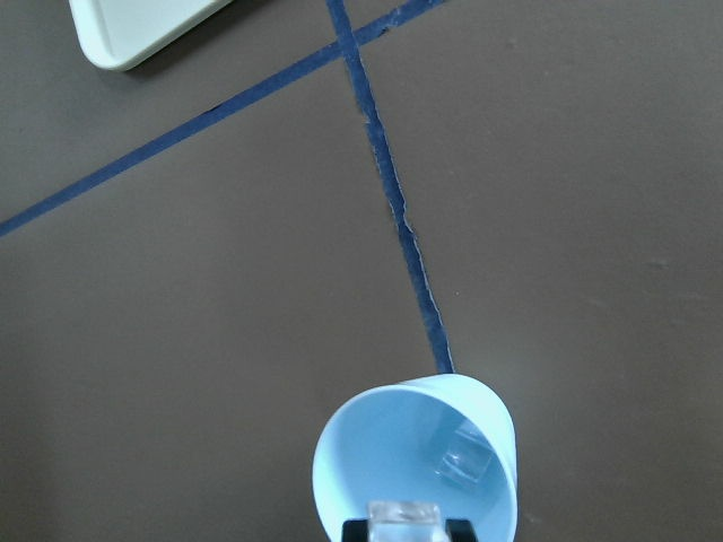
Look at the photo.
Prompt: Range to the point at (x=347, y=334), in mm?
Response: Maybe 290 millimetres.

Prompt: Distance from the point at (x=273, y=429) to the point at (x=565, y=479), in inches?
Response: About 6.3 inches.

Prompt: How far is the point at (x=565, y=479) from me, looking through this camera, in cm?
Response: 24.6 centimetres, roughly.

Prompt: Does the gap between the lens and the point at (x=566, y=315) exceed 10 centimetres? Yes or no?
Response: yes

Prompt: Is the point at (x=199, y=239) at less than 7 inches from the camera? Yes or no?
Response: no

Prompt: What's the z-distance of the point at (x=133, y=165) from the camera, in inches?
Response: The camera is 13.8 inches from the point at (x=133, y=165).

